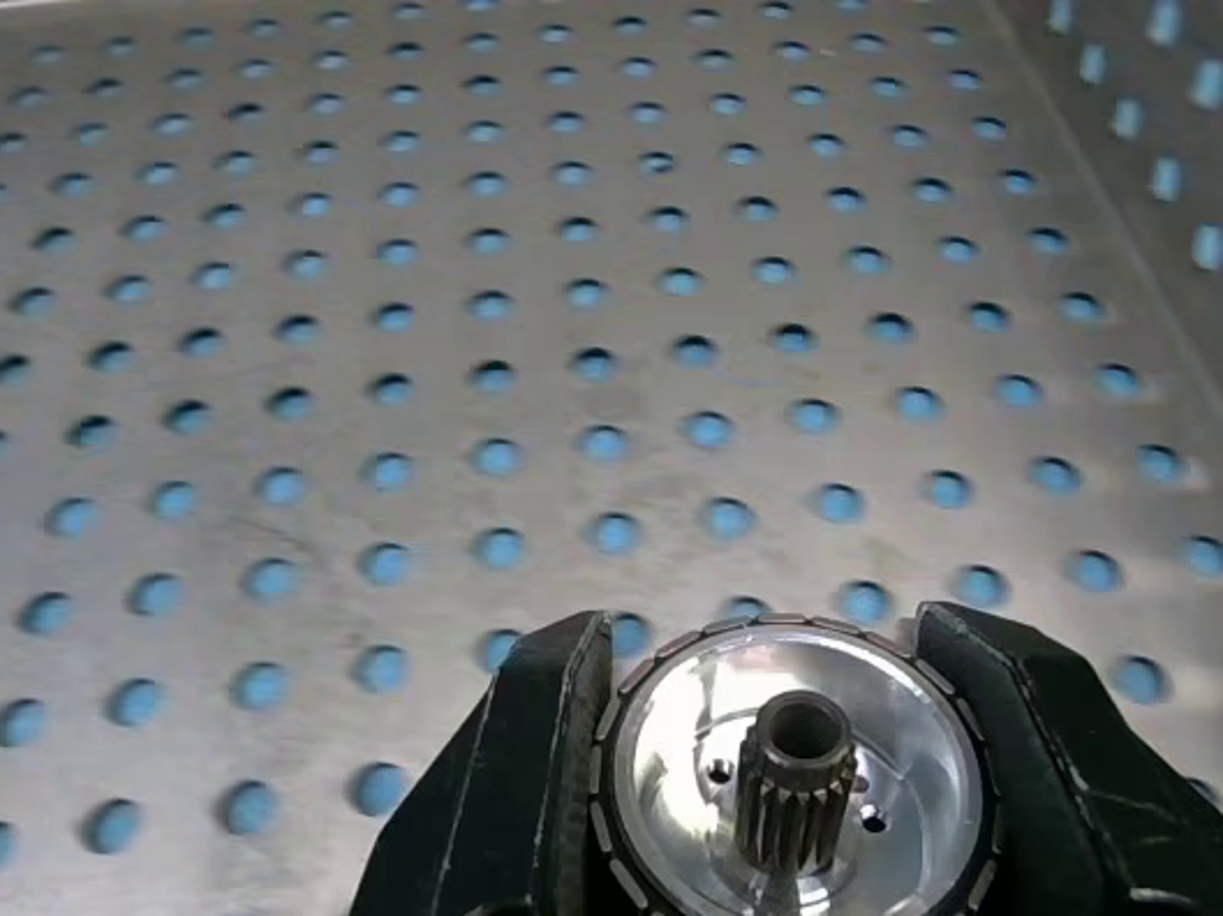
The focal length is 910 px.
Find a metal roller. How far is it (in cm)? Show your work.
Pixel: (796, 824)
Edge pixels: (609, 870), (992, 802)
Apparent span = √((992 − 609)² + (870 − 802)²) = 389 px
True span ≈ 3.3 cm
Depth = focal length × true span / apparent span = 910 × 3.3 / 389 = 7.7 cm
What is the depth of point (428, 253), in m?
0.158
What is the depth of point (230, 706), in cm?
11.5
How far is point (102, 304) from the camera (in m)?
0.154
